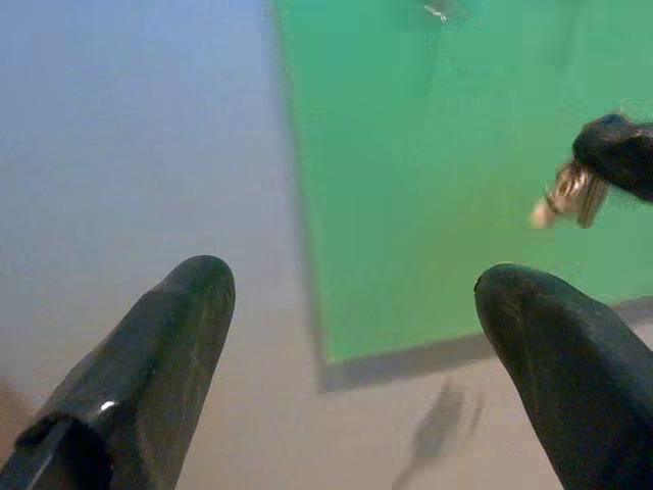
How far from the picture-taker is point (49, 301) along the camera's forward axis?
1.096 ft

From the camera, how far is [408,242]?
321 mm

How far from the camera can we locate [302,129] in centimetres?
27.2

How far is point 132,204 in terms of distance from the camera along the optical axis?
0.961 ft

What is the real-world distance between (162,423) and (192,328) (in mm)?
16

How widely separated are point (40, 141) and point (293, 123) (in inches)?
6.29

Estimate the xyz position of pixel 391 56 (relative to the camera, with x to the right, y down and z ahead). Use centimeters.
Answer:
(3.9, -11.6, 24.8)

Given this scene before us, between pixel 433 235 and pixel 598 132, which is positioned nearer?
pixel 598 132

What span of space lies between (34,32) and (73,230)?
13.0 centimetres

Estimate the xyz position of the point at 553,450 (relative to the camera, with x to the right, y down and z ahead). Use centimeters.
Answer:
(4.0, 3.6, 7.3)

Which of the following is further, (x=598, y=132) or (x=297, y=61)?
(x=297, y=61)

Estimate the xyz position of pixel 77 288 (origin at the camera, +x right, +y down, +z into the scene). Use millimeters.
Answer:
(-199, 31, 330)

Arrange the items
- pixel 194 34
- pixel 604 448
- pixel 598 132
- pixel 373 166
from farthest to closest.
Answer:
pixel 373 166, pixel 194 34, pixel 598 132, pixel 604 448

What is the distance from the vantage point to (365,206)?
30.4 cm

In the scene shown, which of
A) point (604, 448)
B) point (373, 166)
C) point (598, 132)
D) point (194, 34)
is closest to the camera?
point (604, 448)

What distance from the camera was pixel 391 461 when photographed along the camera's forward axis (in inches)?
20.04

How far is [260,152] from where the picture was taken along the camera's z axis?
28.1 centimetres

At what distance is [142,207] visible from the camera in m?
0.29

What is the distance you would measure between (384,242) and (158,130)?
0.18 m

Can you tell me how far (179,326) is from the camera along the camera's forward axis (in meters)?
0.07

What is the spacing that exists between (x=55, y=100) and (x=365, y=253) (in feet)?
0.75

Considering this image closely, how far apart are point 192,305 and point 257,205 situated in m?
0.23

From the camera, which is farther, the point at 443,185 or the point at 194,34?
the point at 443,185
